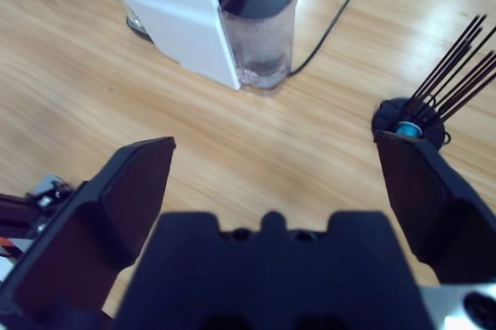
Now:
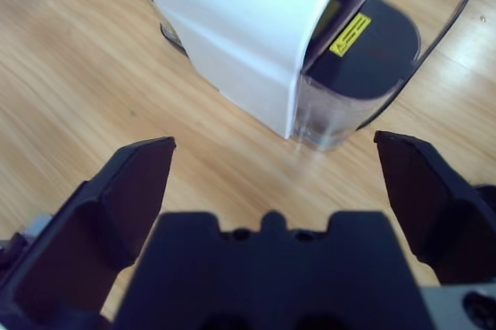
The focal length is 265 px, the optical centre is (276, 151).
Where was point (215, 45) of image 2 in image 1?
[163, 12]
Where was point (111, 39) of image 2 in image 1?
[88, 39]
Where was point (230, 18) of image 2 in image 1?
out of view
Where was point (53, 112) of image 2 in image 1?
[47, 100]
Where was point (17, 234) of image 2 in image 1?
[27, 194]
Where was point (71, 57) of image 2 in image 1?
[57, 57]
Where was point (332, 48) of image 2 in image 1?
out of view
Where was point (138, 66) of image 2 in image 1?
[112, 55]
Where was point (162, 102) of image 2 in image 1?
[135, 78]
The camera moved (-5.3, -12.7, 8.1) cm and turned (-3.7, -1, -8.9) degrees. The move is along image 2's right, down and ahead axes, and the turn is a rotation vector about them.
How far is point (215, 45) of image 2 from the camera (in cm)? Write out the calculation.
Match in image 1: (163, 12)
Lens distortion: small
Corrected for the turn = (163, 12) rotated by (3.7, 1, 8.9) degrees = (189, -26)
Disparity in y = -26 - 45 = -71 px
Pixels from centre = -26 - 151 = -177 px
Depth = (focal length × move down - pixels from centre × move ahead) / disparity = (265 × (-12.7) - (-177) × 8.1) / (-71) = (-3365.5 - (-1433.7)) / (-71) = -1931.8 / (-71) = 27.2 cm
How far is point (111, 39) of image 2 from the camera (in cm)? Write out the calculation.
Match in image 1: (88, 39)
Lens distortion: small
Corrected for the turn = (88, 39) rotated by (3.7, 1, 8.9) degrees = (110, -9)
Disparity in y = -9 - 39 = -48 px
Pixels from centre = -9 - 151 = -160 px
Depth = (focal length × move down - pixels from centre × move ahead) / disparity = (265 × (-12.7) - (-160) × 8.1) / (-48) = (-3365.5 - (-1296)) / (-48) = -2069.5 / (-48) = 43.1 cm
